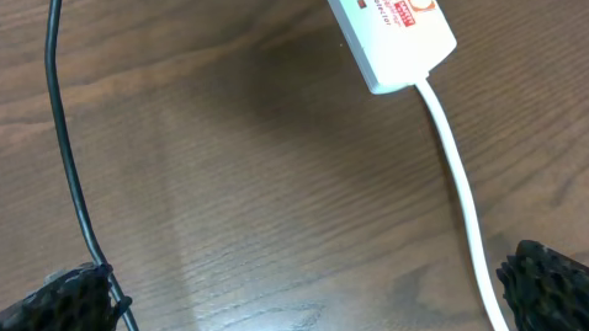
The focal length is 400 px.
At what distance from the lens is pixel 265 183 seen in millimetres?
270

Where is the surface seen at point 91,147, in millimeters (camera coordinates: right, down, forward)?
(-137, -13, 269)

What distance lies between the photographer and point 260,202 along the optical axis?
26.9 centimetres

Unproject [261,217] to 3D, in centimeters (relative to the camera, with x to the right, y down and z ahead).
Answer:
(-2.2, 3.4, 26.8)

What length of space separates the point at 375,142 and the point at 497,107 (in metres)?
0.092

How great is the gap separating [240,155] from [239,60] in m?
0.067

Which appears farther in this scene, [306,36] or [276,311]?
[306,36]

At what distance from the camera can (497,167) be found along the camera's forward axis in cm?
27.6

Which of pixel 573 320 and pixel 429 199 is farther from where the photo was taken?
pixel 429 199

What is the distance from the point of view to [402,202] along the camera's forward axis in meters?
0.271

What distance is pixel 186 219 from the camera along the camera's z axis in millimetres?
266

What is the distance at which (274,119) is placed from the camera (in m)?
0.275

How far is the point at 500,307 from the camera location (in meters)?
0.091

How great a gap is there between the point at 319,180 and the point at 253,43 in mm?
107

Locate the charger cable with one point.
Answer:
(67,148)

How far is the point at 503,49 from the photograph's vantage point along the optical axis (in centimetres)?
28.5

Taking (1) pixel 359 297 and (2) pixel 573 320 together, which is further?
(1) pixel 359 297

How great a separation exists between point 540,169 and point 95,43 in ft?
1.064
